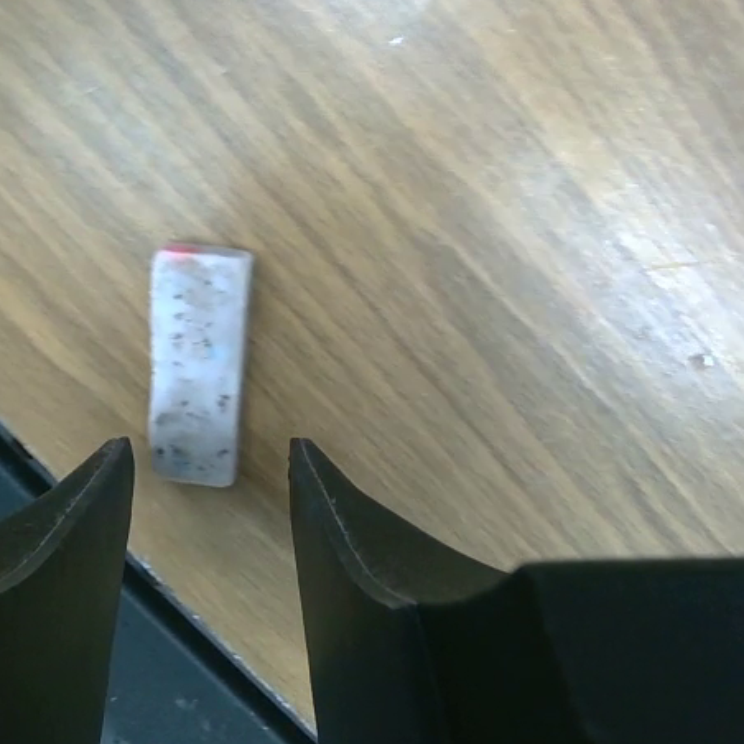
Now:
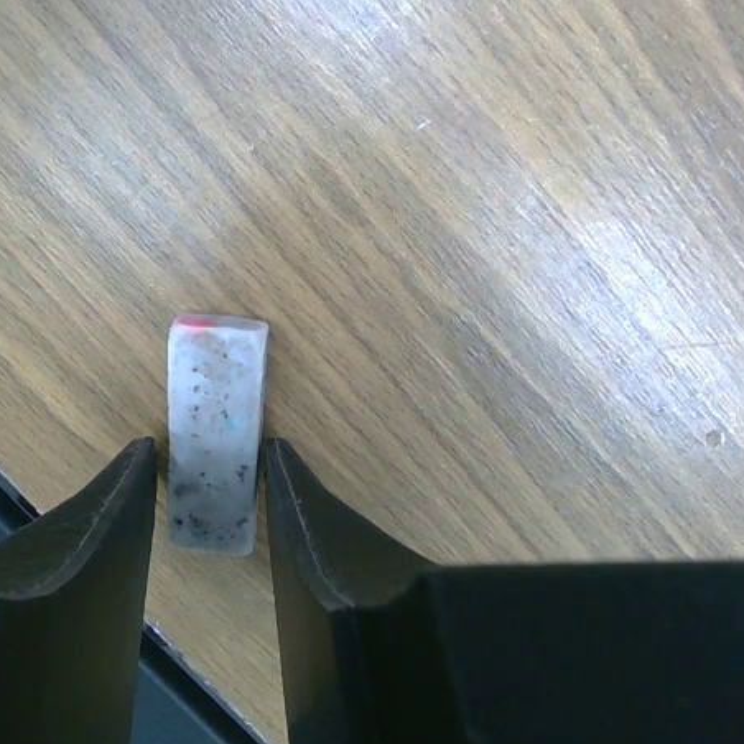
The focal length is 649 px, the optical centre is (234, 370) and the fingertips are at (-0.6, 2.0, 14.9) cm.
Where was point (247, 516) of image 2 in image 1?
[227, 447]
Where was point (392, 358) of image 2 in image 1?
[371, 284]
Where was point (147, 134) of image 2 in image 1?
[121, 59]
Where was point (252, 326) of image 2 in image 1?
[236, 254]
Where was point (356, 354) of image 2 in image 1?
[334, 281]
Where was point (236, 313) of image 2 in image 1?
[214, 242]
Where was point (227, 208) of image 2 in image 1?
[203, 134]
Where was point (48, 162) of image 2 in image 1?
[24, 92]
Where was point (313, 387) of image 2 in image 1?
[292, 316]
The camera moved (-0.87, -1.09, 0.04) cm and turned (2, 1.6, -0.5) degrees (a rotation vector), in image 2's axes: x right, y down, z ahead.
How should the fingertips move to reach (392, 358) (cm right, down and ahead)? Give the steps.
Same point in image 1: (371, 284)
Lens distortion: small
Corrected for the turn = (371, 284) rotated by (-2, -1.6, 0.5) degrees = (352, 308)
Shift in y = 308 - 358 = -50 px
Pixels from centre = 308 - 370 = -62 px
Depth = (focal length · move down - pixels from centre · move ahead) / shift = (649 · (-1.09) - (-62) · 0.04) / (-50) = (-707.41 - (-2.48)) / (-50) = -704.93 / (-50) = 14.1 cm
Right of the camera = (x - centre x) · depth / focal length = (392 - 234) · 14.1 / 649 = 3.4 cm
Down from the camera = (y - centre y) · depth / focal length = (358 - 370) · 14.1 / 649 = -0.3 cm
Offset = (right, down, depth) - fingertips = (3.4, -0.3, 14.1) - (-0.6, 2.0, 14.9) = (4.0, -2.3, -0.8) cm
Between the fingers? no
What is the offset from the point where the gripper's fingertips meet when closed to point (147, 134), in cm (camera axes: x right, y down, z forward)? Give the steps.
Same point in image 1: (121, 59)
Lens distortion: small
Corrected for the turn = (121, 59) rotated by (-2, -1.6, 0.5) degrees = (107, 84)
Shift in y = 84 - 134 = -50 px
Pixels from centre = 84 - 370 = -286 px
Depth = (focal length · move down - pixels from centre · move ahead) / shift = (649 · (-1.09) - (-286) · 0.04) / (-50) = (-707.41 - (-11.44)) / (-50) = -695.97 / (-50) = 13.9 cm
Right of the camera = (x - centre x) · depth / focal length = (147 - 234) · 13.9 / 649 = -1.9 cm
Down from the camera = (y - centre y) · depth / focal length = (134 - 370) · 13.9 / 649 = -5.1 cm
Offset = (right, down, depth) - fingertips = (-1.9, -5.1, 13.9) - (-0.6, 2.0, 14.9) = (-1.3, -7.1, -1.0) cm
Between the fingers? no
